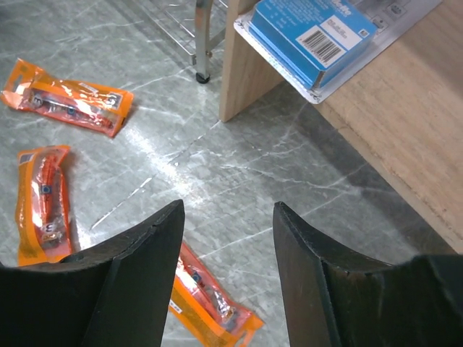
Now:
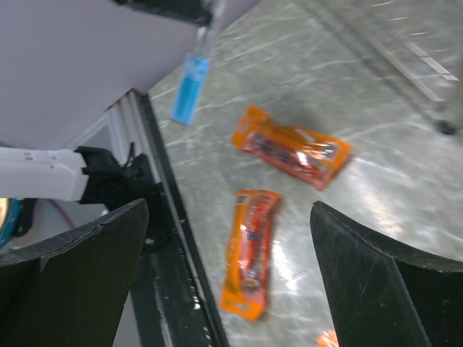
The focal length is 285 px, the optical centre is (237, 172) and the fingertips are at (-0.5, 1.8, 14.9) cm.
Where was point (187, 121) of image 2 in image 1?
out of view
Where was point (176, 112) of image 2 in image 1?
out of view
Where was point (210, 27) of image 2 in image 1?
out of view
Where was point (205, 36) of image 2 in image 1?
out of view
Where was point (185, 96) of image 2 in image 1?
out of view
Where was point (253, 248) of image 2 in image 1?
[48, 202]
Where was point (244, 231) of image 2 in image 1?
[34, 188]
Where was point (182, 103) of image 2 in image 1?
out of view
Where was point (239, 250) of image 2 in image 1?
[32, 208]
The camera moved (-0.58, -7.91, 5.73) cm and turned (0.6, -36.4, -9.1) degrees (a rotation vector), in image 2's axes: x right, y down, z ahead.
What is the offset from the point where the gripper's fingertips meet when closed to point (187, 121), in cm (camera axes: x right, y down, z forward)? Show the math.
Same point in image 1: out of view, so can't triangulate
Estimated depth ~ 28.5 cm
Right of the camera = (x - centre x) * depth / focal length = (187 - 237) * 28.5 / 285 = -5.0 cm
Down from the camera = (y - centre y) * depth / focal length = (121 - 172) * 28.5 / 285 = -5.1 cm
Offset = (right, down, depth) - fingertips = (-5.0, -5.1, 28.5) - (-0.5, 1.8, 14.9) = (-4.5, -6.9, 13.6) cm
Between the fingers? no
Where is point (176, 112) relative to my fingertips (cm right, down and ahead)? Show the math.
Same point in image 1: out of view, so can't triangulate
Estimated depth ~ 28.8 cm
Right of the camera = (x - centre x) * depth / focal length = (176 - 237) * 28.8 / 285 = -6.2 cm
Down from the camera = (y - centre y) * depth / focal length = (112 - 172) * 28.8 / 285 = -6.1 cm
Offset = (right, down, depth) - fingertips = (-6.2, -6.1, 28.8) - (-0.5, 1.8, 14.9) = (-5.7, -7.9, 13.9) cm
Between the fingers? no
